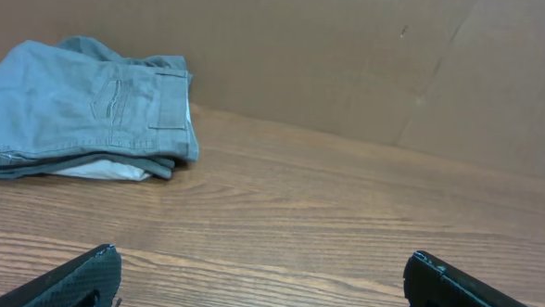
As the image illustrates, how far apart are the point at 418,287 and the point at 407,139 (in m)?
0.64

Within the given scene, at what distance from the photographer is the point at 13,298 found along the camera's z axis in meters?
0.06

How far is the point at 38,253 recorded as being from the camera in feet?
0.84

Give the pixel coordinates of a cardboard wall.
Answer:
(338, 53)

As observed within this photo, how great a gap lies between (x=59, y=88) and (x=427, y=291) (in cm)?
48.4

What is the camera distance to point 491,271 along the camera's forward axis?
391 millimetres

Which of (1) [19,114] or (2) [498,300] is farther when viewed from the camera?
(1) [19,114]

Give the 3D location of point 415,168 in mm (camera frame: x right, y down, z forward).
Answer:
(282, 29, 598)

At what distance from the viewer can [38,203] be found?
300 millimetres

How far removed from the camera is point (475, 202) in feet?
1.77

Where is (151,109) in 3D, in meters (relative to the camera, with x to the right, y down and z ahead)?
(-0.163, -0.059, 0.401)

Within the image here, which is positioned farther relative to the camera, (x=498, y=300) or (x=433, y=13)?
(x=433, y=13)

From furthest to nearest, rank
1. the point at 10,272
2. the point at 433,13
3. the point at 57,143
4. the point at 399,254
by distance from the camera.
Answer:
the point at 433,13 > the point at 399,254 > the point at 57,143 > the point at 10,272

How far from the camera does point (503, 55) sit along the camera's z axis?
581 millimetres

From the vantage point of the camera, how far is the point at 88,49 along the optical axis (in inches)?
19.39

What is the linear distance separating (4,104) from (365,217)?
47.2 centimetres

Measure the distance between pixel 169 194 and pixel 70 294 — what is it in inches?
11.88

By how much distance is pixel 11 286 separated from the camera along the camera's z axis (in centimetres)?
22.8
